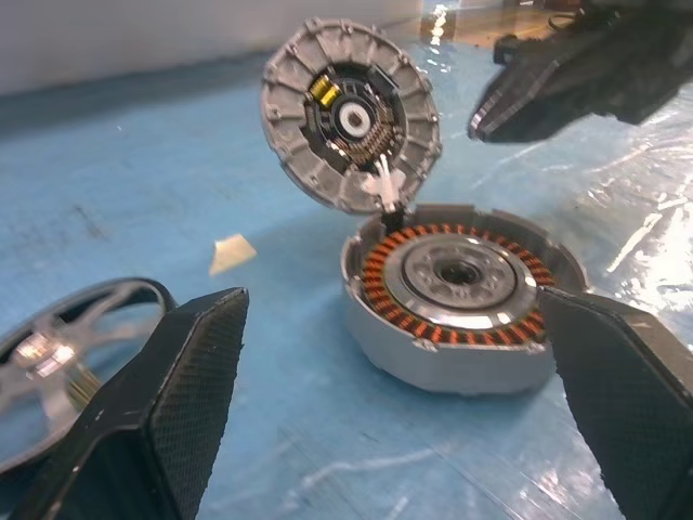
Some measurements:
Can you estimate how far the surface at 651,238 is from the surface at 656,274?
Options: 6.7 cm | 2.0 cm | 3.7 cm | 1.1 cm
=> 3.7 cm
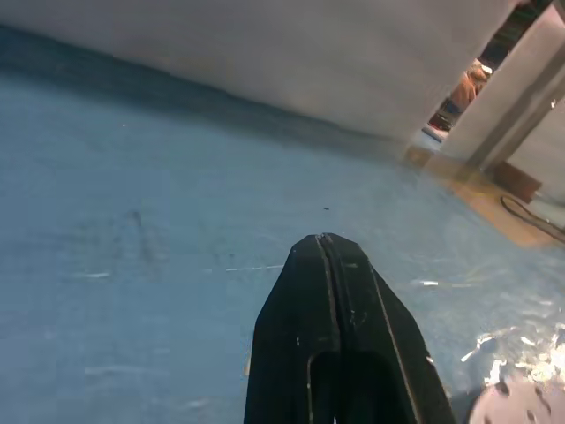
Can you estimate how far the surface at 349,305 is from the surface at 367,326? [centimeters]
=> 0.5 cm
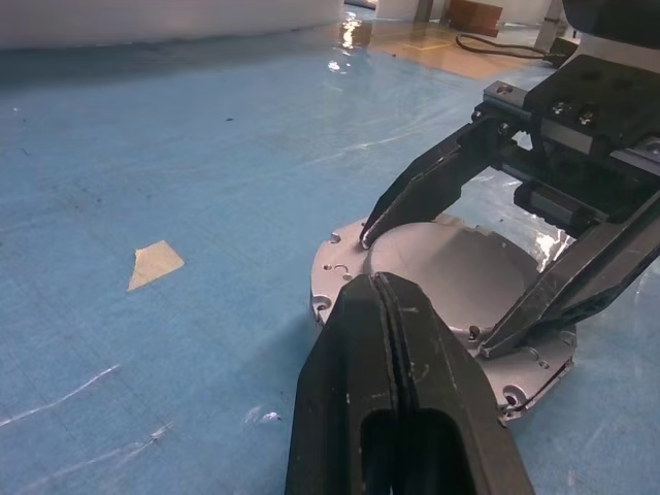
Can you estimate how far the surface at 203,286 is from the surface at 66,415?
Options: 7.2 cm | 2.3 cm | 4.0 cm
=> 7.2 cm
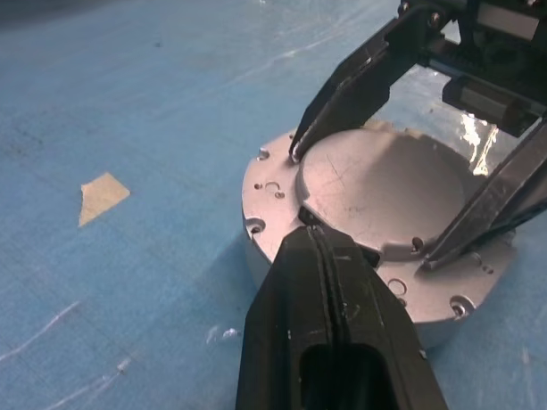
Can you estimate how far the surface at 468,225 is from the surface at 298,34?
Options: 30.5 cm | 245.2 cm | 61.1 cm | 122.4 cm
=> 30.5 cm
